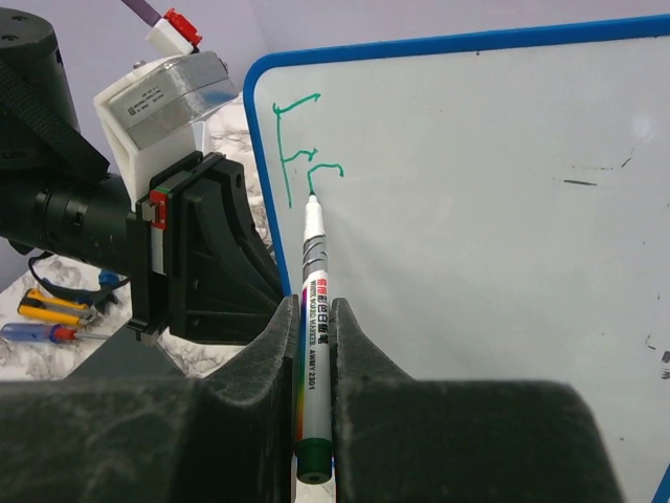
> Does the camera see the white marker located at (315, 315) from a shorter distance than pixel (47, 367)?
Yes
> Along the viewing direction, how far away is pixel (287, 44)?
About 798 mm.
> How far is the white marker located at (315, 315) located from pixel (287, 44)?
roughly 801 mm
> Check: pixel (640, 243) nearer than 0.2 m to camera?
Yes
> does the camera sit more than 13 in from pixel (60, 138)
No
